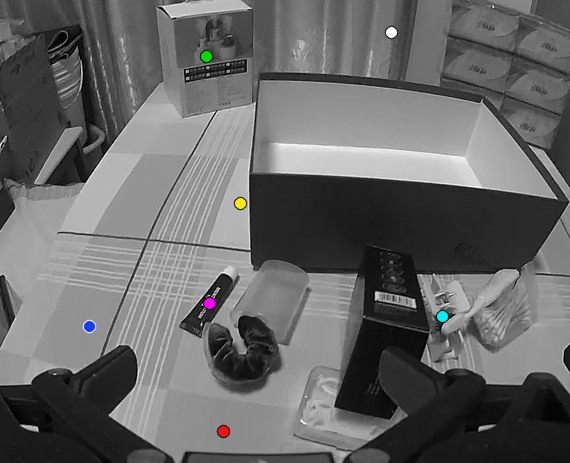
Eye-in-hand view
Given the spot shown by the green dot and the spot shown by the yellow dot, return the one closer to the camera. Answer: the spot shown by the yellow dot
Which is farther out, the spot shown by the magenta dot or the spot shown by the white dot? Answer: the spot shown by the white dot
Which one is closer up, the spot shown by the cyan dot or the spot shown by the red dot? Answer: the spot shown by the red dot
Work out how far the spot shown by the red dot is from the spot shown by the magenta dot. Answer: about 124 mm
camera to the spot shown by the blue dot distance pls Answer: about 335 mm
